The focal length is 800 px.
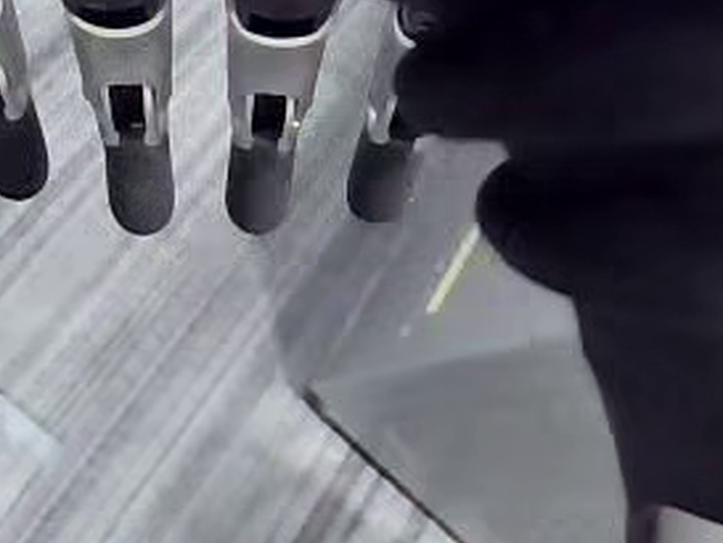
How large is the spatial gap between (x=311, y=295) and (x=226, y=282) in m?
0.080

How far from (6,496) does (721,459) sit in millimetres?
566

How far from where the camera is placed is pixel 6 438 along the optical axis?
54.8 cm

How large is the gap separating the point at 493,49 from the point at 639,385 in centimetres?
3.2

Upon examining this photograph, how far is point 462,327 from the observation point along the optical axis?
0.582 m

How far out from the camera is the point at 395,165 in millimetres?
155

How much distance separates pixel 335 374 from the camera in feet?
2.265

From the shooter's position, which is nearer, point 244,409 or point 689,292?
point 689,292

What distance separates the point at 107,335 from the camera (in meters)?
0.602

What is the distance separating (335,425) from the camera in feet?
2.244

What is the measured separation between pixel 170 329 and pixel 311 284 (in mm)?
137

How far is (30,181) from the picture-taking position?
0.540ft

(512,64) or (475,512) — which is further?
(475,512)

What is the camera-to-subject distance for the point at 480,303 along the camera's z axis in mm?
585

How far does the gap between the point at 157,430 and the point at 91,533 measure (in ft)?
0.297

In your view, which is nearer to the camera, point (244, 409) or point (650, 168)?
point (650, 168)

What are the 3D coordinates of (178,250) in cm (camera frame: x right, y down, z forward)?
(-15.2, -1.7, 64.7)

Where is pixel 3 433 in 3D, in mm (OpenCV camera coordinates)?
(-259, 116, 547)

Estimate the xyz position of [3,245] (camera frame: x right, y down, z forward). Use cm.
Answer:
(-26.9, -2.0, 57.8)

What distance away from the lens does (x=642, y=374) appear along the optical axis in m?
0.071

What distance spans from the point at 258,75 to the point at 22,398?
49.0cm
